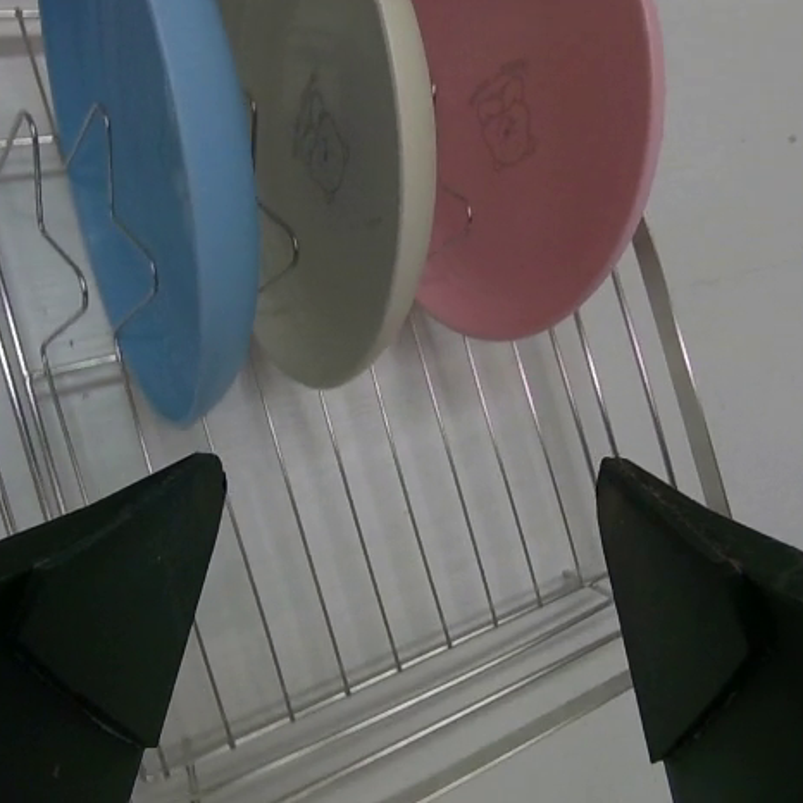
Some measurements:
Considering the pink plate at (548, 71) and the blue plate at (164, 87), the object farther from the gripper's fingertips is the pink plate.
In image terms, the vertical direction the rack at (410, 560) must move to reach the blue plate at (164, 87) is up.
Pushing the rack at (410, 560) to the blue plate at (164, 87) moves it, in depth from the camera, closer
